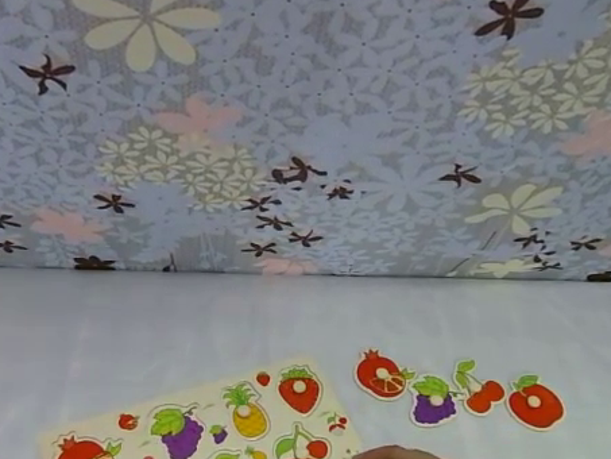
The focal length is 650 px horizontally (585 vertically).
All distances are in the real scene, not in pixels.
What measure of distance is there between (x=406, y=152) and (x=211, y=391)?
1.111 ft

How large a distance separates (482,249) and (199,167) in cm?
34.6

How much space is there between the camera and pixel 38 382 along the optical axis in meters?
0.67

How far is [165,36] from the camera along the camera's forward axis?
0.43 metres

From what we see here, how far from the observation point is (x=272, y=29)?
0.43 metres

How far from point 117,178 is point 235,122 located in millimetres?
142

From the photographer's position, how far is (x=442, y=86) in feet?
1.64

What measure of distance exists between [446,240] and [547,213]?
10.5 cm

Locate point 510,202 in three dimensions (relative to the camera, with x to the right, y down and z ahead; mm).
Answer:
(203, -30, 663)

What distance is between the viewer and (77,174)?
57.9cm

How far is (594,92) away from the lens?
537 millimetres

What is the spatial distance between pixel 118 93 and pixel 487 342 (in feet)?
1.70

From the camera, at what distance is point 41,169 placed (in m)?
0.57

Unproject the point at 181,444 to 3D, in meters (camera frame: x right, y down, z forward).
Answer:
(-0.122, 0.236, 0.634)

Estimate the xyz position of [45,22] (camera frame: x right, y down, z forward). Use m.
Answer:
(-0.171, -0.150, 0.419)

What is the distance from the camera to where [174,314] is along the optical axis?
0.76 m

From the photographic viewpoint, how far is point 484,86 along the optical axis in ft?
1.67

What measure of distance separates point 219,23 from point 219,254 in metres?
0.37
